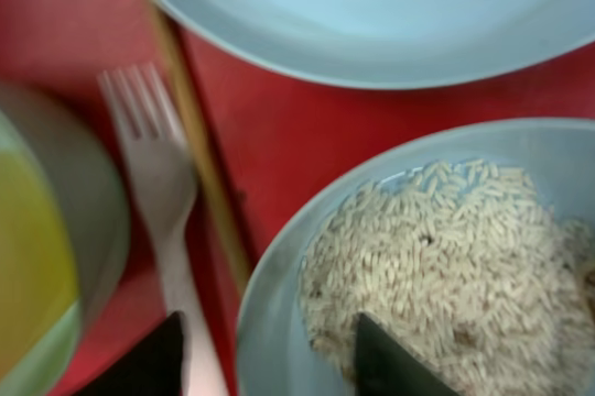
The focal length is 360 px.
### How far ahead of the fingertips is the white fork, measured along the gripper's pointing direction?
5.6 centimetres

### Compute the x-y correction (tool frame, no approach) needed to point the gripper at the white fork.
Left 4.4 centimetres, up 4.3 centimetres

